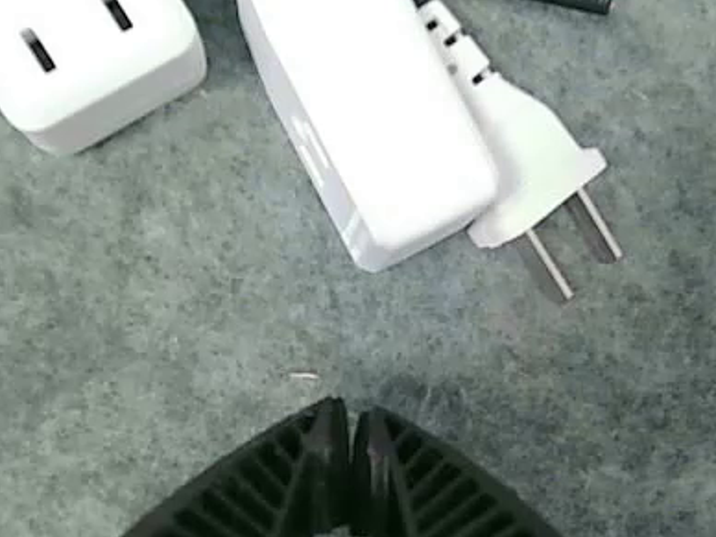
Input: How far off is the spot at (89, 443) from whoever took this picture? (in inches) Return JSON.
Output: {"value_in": 5.3}
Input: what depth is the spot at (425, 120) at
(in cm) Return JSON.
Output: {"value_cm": 11.8}
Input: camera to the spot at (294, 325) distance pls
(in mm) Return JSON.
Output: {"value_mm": 141}
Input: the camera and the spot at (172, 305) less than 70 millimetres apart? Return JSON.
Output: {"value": false}
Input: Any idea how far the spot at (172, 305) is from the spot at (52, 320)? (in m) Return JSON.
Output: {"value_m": 0.018}
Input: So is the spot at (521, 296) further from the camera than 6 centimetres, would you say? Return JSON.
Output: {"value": true}
